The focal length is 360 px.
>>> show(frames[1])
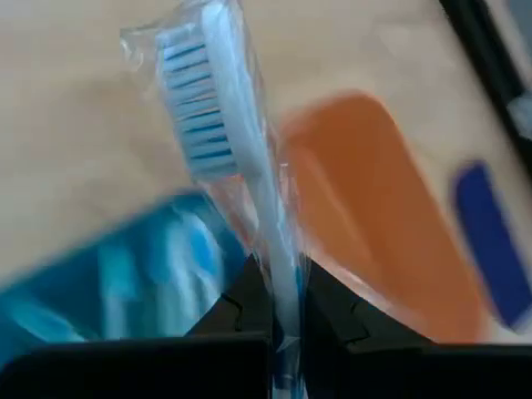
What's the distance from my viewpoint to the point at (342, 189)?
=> 310 millimeters
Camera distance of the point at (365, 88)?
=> 379 millimeters
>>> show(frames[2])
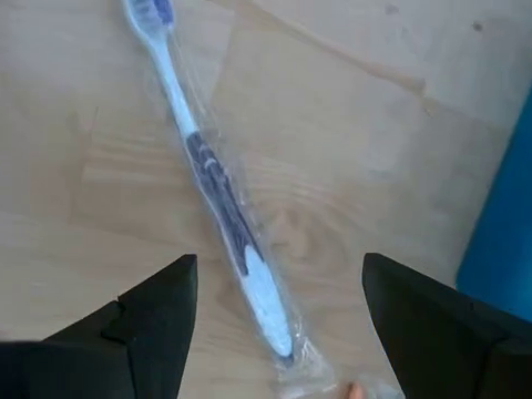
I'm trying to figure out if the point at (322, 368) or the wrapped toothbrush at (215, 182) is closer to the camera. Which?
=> the wrapped toothbrush at (215, 182)
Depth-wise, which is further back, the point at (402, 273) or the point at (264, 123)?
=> the point at (264, 123)
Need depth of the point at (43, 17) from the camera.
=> 113 millimeters
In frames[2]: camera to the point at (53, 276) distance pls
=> 131 millimeters
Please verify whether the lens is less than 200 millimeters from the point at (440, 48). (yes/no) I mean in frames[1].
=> no
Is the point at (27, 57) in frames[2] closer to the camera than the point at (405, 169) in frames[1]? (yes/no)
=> yes
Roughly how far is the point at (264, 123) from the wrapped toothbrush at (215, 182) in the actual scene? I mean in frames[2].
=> 31 millimeters
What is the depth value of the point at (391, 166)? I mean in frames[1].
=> 277 millimeters
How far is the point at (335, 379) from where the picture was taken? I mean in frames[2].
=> 184 millimeters
